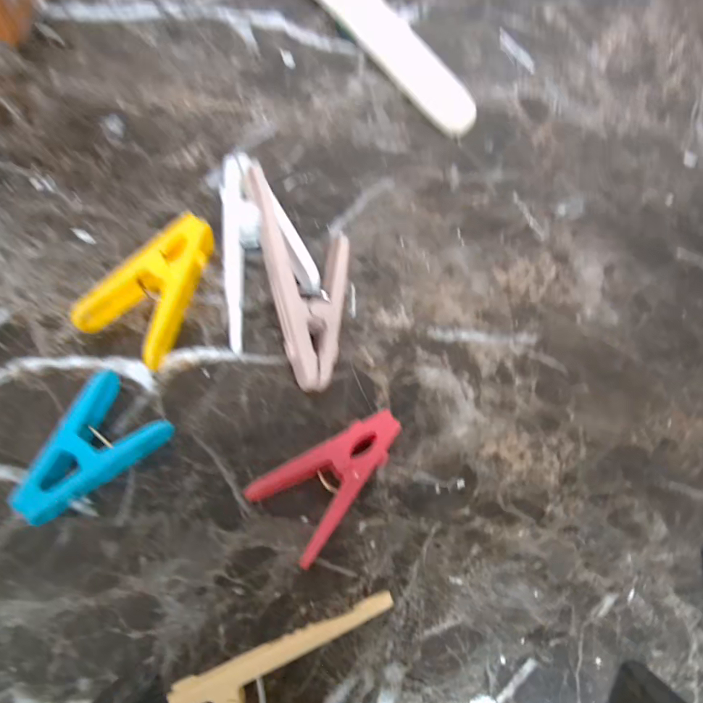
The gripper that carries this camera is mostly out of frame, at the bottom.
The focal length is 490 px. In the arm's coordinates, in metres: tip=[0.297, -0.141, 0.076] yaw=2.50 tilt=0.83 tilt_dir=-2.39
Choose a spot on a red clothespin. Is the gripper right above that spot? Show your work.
Red clothespin: pixel (354, 452)
Where the gripper would land: (344, 655)
Gap right in the image ≈ 0.001 m
Gap up in the image ≈ 0.062 m
Image right, in the arm's axes = (cos(yaw), sin(yaw)) = (cos(2.50), sin(2.50)) = (-0.801, 0.598)
Image up, in the arm's axes = (-sin(yaw), cos(yaw)) = (-0.598, -0.801)
Move = gap right × image right + gap up × image up = 0.001 × (-0.801, 0.598) + 0.062 × (-0.598, -0.801) = (-0.038, -0.049) m
Target = tip + move = (0.297, -0.141) + (-0.038, -0.049) = (0.259, -0.190) m
Distance to move = √((-0.038)² + (-0.049)²) = 0.062 m
Lined up (within 0.02 m)? 0.062 ≥ 0.02, so no
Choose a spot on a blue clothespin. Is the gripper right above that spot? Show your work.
Blue clothespin: pixel (73, 467)
Where the gripper would land: (344, 655)
Gap right in the image ≈ -0.090 m
Gap up in the image ≈ 0.054 m
Image right, in the arm's axes = (cos(yaw), sin(yaw)) = (cos(2.50), sin(2.50)) = (-0.801, 0.598)
Image up, in the arm's axes = (-sin(yaw), cos(yaw)) = (-0.598, -0.801)
Move = gap right × image right + gap up × image up = -0.090 × (-0.801, 0.598) + 0.054 × (-0.598, -0.801) = (0.040, -0.097) m
Target = tip + move = (0.297, -0.141) + (0.040, -0.097) = (0.337, -0.238) m
Distance to move = √(0.040² + (-0.097)²) = 0.105 m
Lined up (within 0.02 m)? 0.105 ≥ 0.02, so no
